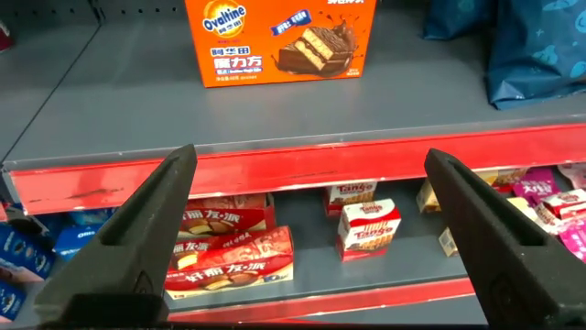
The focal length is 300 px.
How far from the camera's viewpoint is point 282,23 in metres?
0.287

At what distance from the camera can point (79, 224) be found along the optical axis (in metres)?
0.533

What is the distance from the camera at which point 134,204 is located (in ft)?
0.287

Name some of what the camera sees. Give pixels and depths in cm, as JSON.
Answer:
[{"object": "orange box", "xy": [278, 41], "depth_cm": 30.0}, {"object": "blue bag", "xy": [531, 46], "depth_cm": 27.9}]

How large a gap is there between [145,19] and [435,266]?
0.690 metres

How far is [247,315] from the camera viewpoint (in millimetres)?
564

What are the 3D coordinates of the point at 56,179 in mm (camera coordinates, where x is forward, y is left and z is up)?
(257, 204, -13)

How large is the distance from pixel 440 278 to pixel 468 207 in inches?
23.84

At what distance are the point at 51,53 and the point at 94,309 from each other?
1.493 ft

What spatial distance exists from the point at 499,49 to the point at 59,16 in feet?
1.866

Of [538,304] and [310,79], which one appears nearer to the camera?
[538,304]

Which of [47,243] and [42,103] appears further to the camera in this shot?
[47,243]

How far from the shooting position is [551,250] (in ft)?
0.244

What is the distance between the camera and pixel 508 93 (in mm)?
297

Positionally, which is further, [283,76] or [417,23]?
[417,23]

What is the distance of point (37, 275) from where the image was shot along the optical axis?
0.571 metres

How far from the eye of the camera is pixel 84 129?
28.3 cm

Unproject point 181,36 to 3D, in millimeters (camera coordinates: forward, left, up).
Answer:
(410, 152, 175)
